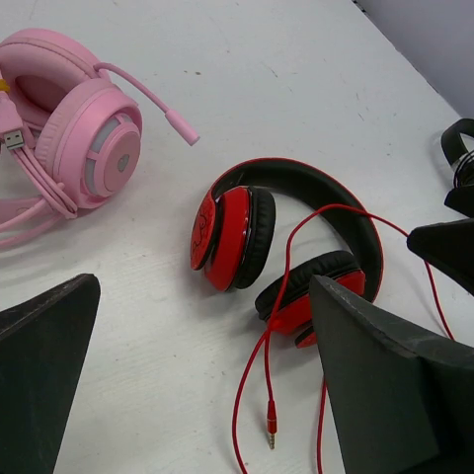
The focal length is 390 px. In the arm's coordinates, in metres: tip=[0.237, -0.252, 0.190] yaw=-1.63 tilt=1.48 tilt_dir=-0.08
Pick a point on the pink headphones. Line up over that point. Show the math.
Pink headphones: at (46, 84)
Spot straight below the gripper: (145, 389)
Offset right in the image ≈ -0.116 m
Offset up in the image ≈ 0.217 m
Image right, in the arm's axes = (cos(yaw), sin(yaw)) = (cos(-1.63), sin(-1.63)) = (-0.059, -0.998)
Image up, in the arm's axes = (-sin(yaw), cos(yaw)) = (0.998, -0.059)
Move = offset right × image right + offset up × image up = -0.116 × (-0.059, -0.998) + 0.217 × (0.998, -0.059) = (0.223, 0.103) m
New position = tip + move = (0.237, -0.252) + (0.223, 0.103) = (0.460, -0.149) m
Distance to move = √(0.223² + 0.103²) = 0.246 m
Lined up before moving (within 0.02 m)? 0.246 ≥ 0.02, so no
